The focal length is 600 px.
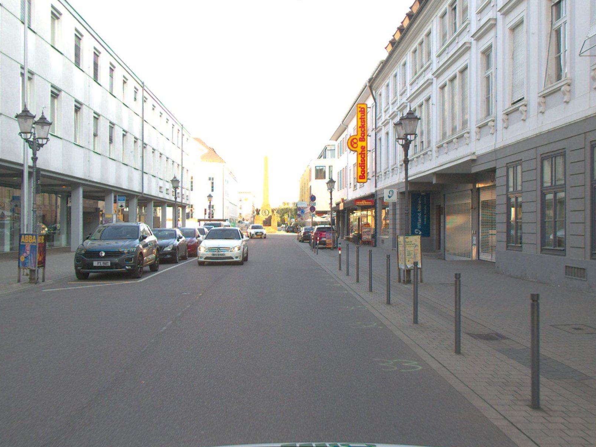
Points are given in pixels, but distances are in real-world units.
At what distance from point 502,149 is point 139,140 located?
31.3 m

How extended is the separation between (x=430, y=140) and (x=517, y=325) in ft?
65.9

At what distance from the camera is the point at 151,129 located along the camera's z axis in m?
48.5

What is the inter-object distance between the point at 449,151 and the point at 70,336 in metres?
19.7

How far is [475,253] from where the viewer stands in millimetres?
27150

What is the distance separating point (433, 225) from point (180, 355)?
29432 mm

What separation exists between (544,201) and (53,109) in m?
22.3

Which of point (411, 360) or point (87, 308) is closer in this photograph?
point (411, 360)

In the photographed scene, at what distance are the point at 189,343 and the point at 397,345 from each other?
2688mm

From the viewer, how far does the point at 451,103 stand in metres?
25.0

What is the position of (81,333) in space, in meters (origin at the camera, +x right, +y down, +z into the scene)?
(-3.02, 1.47, 8.38)

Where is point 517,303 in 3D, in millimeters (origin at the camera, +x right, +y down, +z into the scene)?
(4345, 1506, 11902)

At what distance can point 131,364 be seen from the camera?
6435mm

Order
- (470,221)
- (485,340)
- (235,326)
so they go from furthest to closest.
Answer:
(470,221) > (235,326) > (485,340)

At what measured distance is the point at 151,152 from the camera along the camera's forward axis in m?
48.5

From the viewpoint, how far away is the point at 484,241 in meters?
26.6

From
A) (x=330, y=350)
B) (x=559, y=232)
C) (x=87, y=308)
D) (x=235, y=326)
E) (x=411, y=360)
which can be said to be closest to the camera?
(x=411, y=360)

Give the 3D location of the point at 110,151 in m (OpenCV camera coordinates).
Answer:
(-11.75, -4.31, 37.72)

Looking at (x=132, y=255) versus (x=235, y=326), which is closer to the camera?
(x=235, y=326)

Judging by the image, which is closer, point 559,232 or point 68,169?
point 559,232

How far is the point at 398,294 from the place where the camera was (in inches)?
544

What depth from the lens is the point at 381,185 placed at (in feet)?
134

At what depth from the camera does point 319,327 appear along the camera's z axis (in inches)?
358
